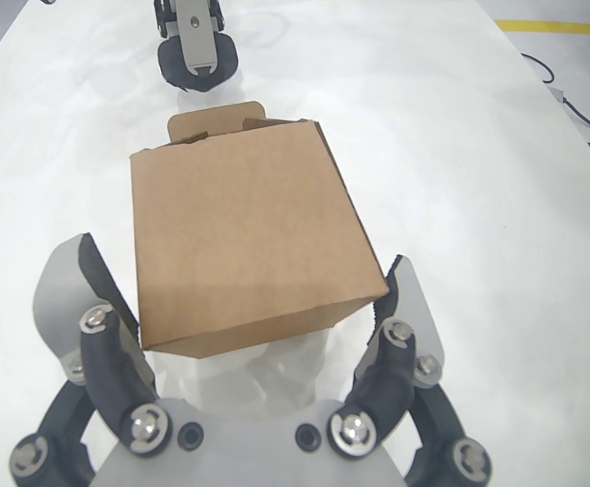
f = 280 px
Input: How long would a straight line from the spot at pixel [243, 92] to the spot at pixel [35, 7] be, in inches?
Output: 13.9 in
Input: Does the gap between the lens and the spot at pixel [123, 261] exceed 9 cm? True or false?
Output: True
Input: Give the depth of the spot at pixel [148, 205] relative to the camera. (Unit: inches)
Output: 3.9 in
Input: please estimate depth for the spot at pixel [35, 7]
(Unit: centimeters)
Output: 29.1 cm
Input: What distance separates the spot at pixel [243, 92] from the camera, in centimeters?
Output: 24.3 cm
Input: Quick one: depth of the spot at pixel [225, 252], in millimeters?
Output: 93 mm
